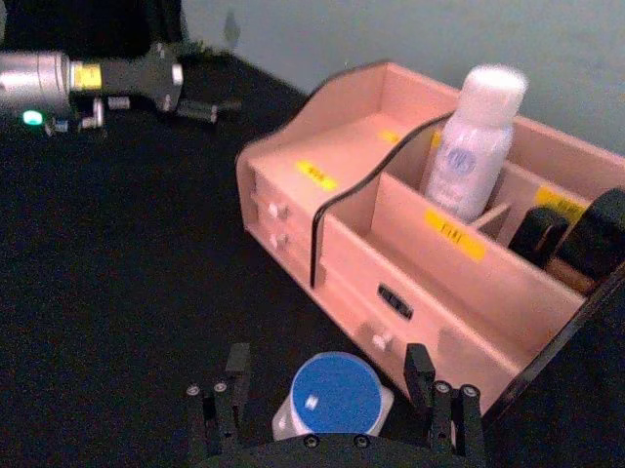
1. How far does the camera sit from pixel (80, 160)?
I'd say 49.4 centimetres.
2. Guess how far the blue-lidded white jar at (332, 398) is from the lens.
22.2 centimetres or so.
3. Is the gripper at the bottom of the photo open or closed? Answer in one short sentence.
The gripper is open.
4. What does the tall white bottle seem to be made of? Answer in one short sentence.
It looks like it is made of plastic or metal, but the photo is too blurry to be sure which.
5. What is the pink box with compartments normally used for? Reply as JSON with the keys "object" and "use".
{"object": "pink box with compartments", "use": "storing and organizing small items"}
